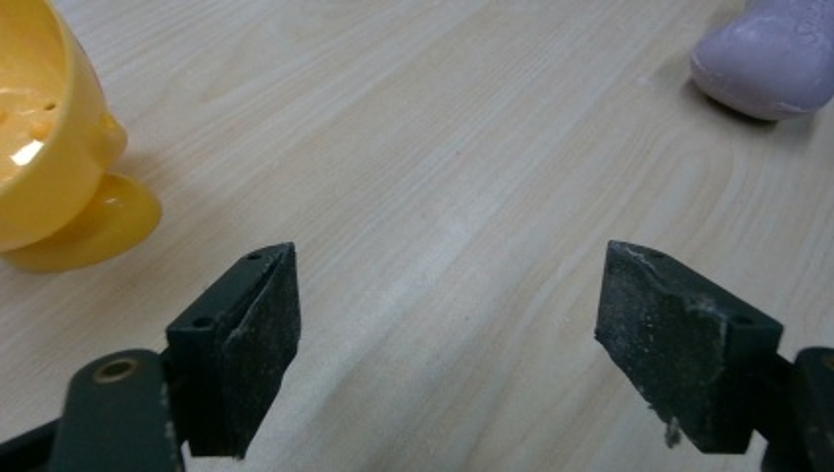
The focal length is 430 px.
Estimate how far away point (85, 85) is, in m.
0.12
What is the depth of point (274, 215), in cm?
15.7
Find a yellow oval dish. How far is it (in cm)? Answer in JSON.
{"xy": [93, 225], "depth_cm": 13.7}
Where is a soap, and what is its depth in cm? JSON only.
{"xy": [762, 59], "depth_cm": 16.6}
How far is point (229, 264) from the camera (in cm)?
14.5
